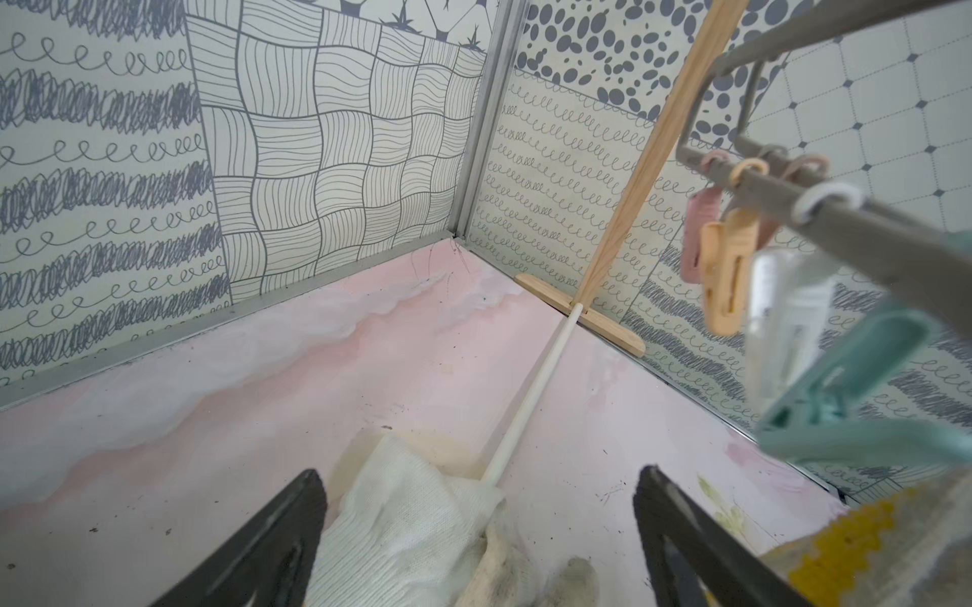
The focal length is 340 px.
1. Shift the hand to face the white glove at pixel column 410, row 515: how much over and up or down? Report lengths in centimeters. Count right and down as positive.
[-4.5, +13.6]
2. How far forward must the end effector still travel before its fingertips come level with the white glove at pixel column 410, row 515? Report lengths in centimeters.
7.7
